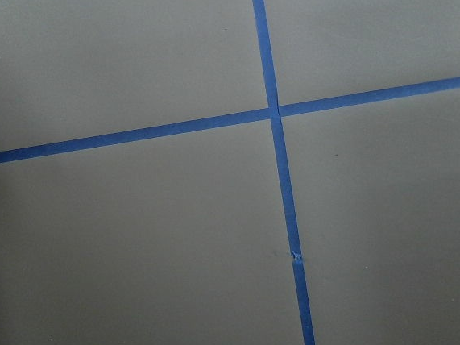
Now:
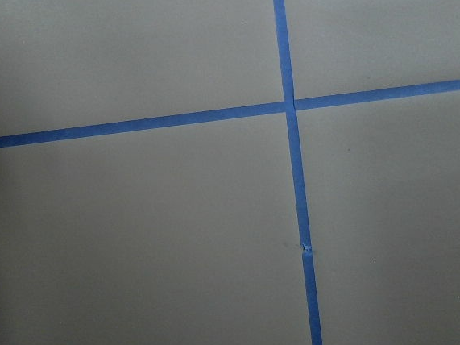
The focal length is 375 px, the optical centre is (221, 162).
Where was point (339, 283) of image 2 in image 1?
[331, 290]
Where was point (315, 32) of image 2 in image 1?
[297, 36]
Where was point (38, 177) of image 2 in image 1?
[21, 194]
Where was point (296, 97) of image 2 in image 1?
[281, 104]
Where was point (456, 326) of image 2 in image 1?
[451, 329]
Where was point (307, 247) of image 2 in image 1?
[297, 255]
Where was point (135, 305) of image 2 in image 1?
[126, 319]
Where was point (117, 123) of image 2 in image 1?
[99, 137]
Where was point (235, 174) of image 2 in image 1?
[221, 184]
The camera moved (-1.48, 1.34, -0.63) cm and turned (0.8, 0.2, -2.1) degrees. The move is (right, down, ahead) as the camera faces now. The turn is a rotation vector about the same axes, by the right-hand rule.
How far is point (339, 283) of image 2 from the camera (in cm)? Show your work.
Match in image 1: (331, 290)
Lens distortion: small
Without the rotation = (331, 290) rotated by (-0.8, -0.2, 2.1) degrees = (325, 300)
Disparity in y = 300 - 283 = 17 px
Pixels from centre = 300 - 162 = 138 px
Depth = (focal length * move down - pixels from centre * move ahead) / disparity = (375 * 1.34 - 138 * (-0.63)) / 17 = (502.5 - (-86.94)) / 17 = 589.44 / 17 = 34.7 cm
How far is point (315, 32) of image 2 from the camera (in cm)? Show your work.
Match in image 1: (297, 36)
Lens distortion: small
Without the rotation = (297, 36) rotated by (-0.8, -0.2, 2.1) degrees = (300, 45)
Disparity in x = 300 - 315 = -15 px
Pixels from centre = 300 - 221 = 79 px
Depth = (focal length * move right - pixels from centre * move ahead) / disparity = (375 * (-1.48) - 79 * (-0.63)) / (-15) = (-555 - (-49.77)) / (-15) = -505.23 / (-15) = 33.7 cm
